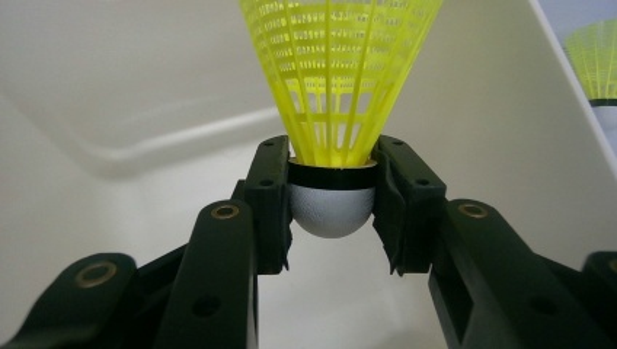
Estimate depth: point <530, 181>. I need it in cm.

Its depth is about 25.1 cm.

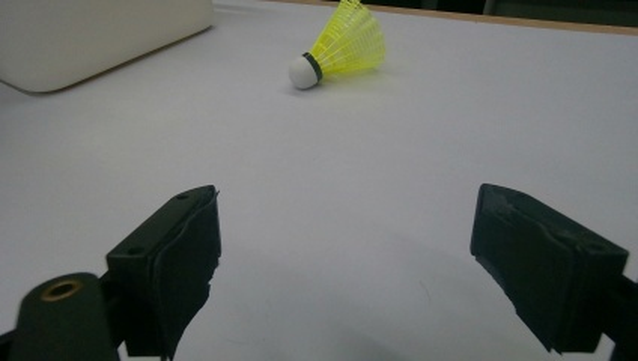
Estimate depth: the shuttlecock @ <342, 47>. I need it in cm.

Its depth is about 27.8 cm.

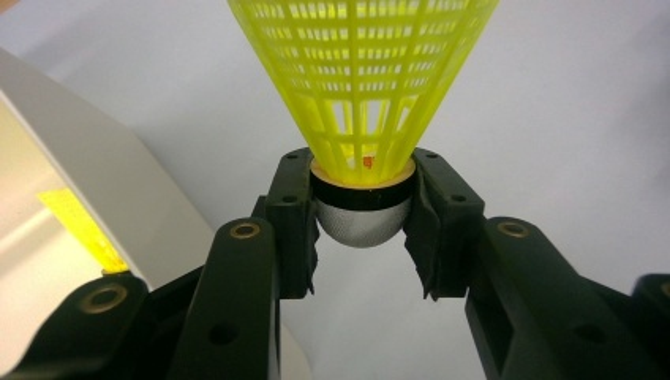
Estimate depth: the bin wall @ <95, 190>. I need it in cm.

Its depth is about 11.4 cm.

